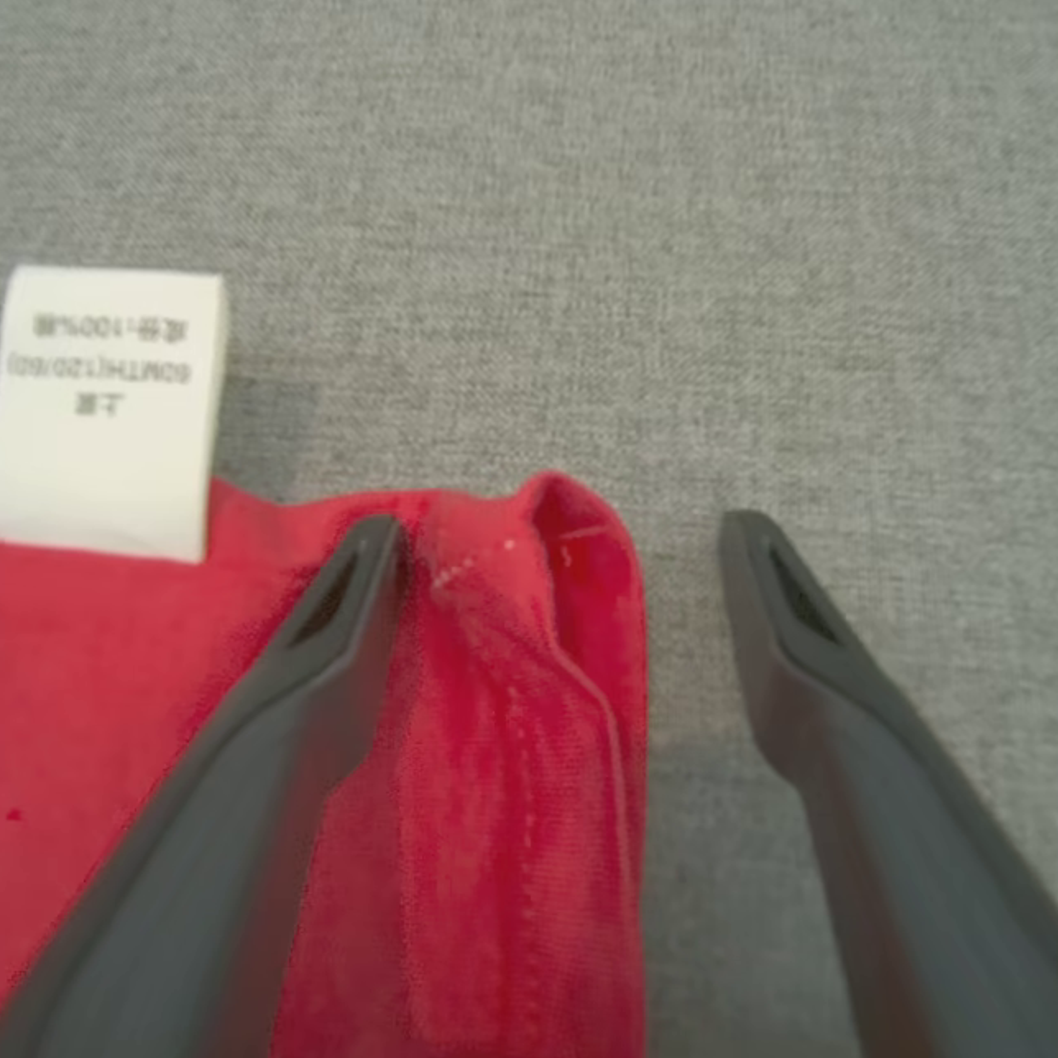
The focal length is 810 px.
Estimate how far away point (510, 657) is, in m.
0.09
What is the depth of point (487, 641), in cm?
9.2
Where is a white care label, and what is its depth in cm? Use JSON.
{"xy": [110, 332], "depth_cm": 9.0}
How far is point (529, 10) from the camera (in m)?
0.14
